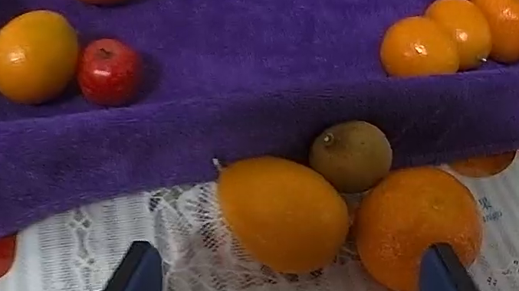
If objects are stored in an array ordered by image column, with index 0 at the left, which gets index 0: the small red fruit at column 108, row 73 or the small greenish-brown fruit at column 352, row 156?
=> the small red fruit
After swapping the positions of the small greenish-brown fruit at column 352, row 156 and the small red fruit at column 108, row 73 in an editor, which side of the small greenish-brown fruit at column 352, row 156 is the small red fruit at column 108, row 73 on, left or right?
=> right
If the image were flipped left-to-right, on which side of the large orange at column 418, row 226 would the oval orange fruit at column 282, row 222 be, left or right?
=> right
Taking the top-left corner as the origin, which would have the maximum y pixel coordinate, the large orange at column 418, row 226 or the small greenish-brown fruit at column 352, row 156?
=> the large orange
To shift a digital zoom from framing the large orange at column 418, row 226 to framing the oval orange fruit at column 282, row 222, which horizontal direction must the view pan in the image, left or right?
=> left
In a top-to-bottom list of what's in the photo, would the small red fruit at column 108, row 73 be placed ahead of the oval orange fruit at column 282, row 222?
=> yes
